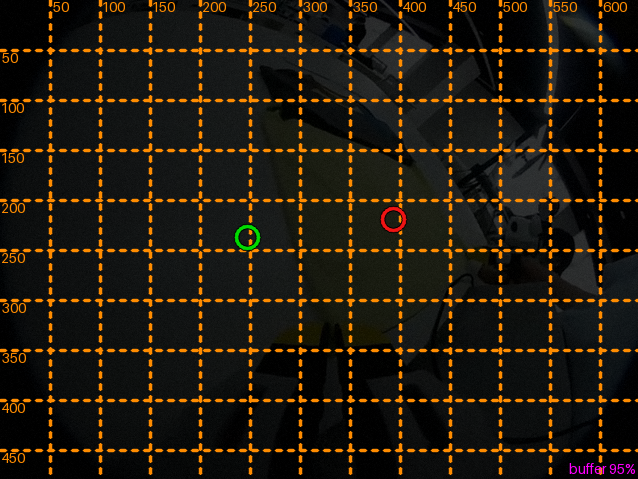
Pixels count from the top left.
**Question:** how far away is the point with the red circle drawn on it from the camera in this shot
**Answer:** 24.1 cm

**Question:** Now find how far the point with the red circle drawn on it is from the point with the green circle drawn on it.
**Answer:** 17.3 cm

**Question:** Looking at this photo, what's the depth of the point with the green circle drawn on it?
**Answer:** 12.5 cm

